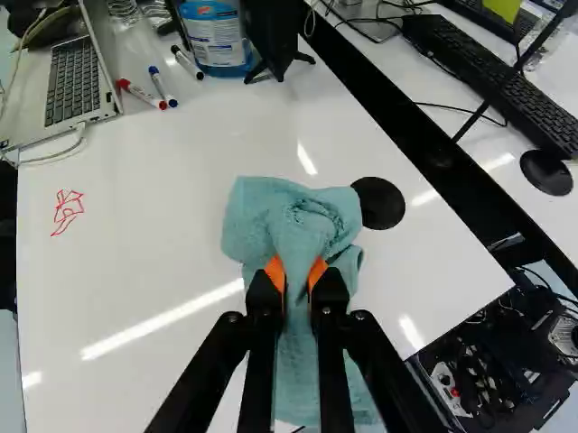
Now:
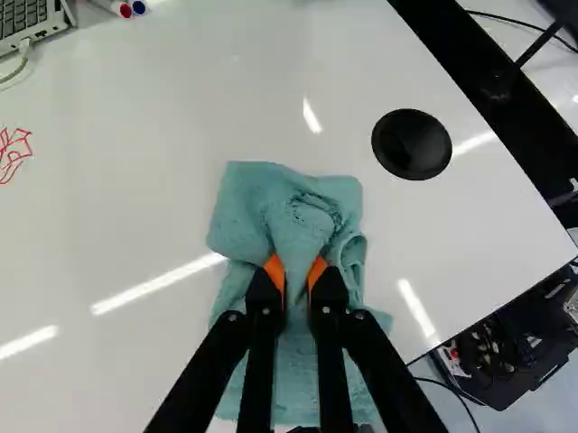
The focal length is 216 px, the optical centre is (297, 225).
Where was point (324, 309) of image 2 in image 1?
moved
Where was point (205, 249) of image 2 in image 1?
[218, 285]
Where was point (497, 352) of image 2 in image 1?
[494, 388]
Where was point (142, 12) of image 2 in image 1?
[175, 105]
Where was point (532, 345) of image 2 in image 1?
[530, 381]
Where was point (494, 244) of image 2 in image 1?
[442, 278]
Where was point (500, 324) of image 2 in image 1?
[495, 359]
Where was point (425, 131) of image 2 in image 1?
[385, 193]
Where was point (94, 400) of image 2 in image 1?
[123, 412]
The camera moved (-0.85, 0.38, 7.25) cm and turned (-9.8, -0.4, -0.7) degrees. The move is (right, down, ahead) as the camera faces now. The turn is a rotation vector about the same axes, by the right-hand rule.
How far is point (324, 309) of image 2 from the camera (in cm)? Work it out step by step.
Match in image 1: it moved, so can't triangulate
Depth by eye ≈ 12.0 cm
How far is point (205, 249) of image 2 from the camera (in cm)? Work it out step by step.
Match in image 1: (218, 285)
Lens distortion: small
Corrected for the turn = (218, 285) rotated by (9.8, 0.4, 0.7) degrees = (222, 246)
Shift in x = 222 − 205 = 17 px
Pixels from centre = 222 − 297 = -75 px
Depth = (focal length × move right − pixels from centre × move ahead) ÷ shift = (216 × (-0.85) − (-75) × 7.25) ÷ 17 = (-183.6 − (-543.75)) ÷ 17 = 360.15 ÷ 17 = 21.2 cm
